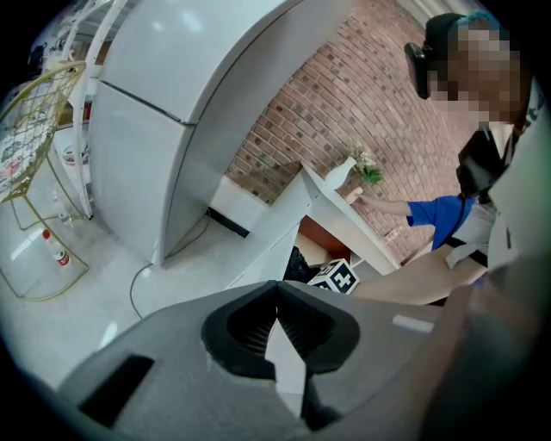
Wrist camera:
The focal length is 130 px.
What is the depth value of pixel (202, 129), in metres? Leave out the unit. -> 0.270
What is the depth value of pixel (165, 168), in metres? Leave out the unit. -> 0.243
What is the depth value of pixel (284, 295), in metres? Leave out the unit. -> 0.091
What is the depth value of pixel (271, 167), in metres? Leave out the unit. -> 0.827
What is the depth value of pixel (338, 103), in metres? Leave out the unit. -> 0.585
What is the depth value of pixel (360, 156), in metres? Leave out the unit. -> 0.599
